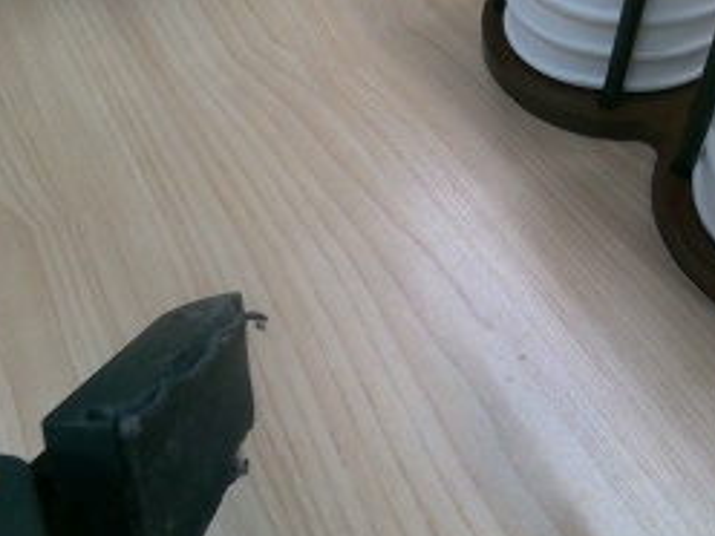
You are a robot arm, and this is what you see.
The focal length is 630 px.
range to the point at x=59, y=102 = 27.9 centimeters
which farther the point at x=318, y=102 or the point at x=47, y=485 = the point at x=318, y=102
the point at x=131, y=425 or the point at x=64, y=18 farther away = the point at x=64, y=18
closer to camera (the point at x=312, y=10 vs the point at x=142, y=482) = the point at x=142, y=482
d(the point at x=59, y=102, the point at x=47, y=485) = 24.5 centimeters
